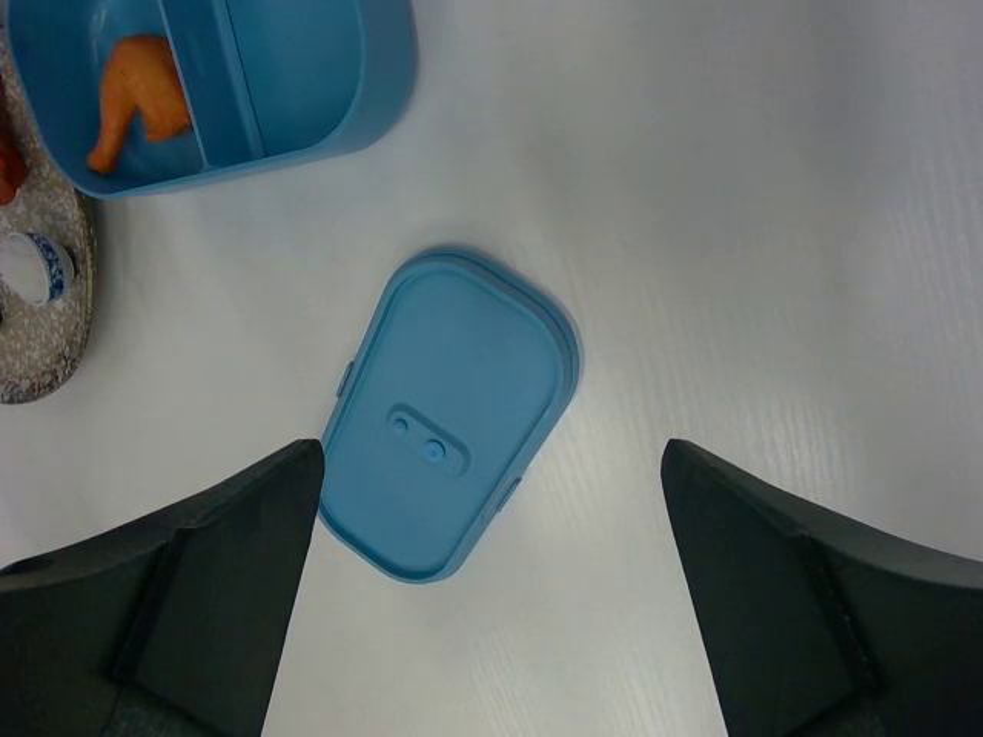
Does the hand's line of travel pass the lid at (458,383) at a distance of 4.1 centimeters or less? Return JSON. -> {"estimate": false}
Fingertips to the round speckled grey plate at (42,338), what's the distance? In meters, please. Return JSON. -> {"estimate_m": 0.384}
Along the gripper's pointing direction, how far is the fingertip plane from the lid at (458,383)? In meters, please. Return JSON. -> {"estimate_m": 0.098}
